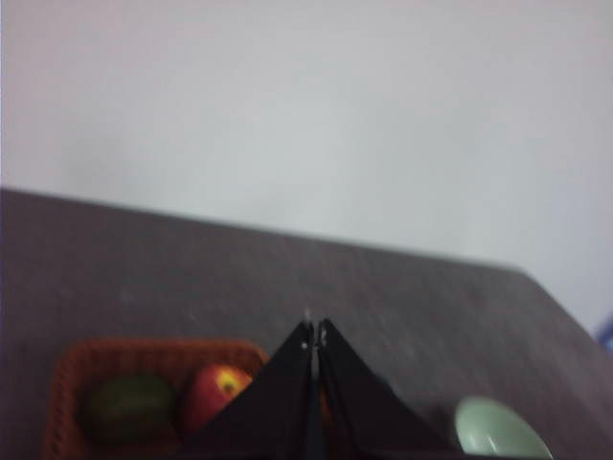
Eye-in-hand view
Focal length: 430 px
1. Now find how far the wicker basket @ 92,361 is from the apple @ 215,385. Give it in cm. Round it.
11
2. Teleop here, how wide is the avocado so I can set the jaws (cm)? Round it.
5
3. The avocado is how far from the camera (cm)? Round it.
37
